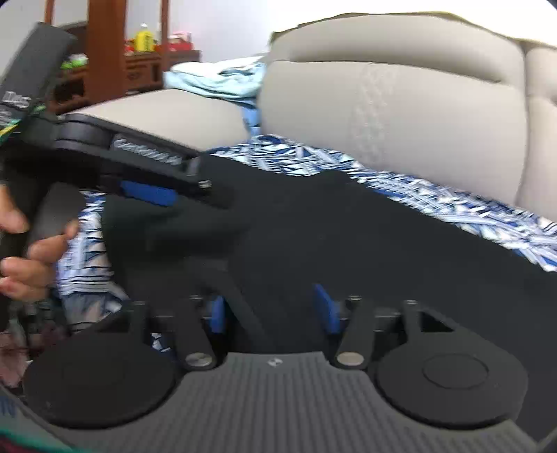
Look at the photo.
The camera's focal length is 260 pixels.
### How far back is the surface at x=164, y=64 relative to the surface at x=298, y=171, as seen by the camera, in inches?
11.7 inches

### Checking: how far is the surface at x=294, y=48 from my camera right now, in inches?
23.3 inches

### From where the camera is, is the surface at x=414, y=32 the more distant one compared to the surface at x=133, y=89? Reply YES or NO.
NO

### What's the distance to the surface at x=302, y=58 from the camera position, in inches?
23.2 inches

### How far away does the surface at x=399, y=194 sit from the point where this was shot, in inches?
12.3 inches

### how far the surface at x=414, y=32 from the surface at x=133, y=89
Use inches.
48.2 inches

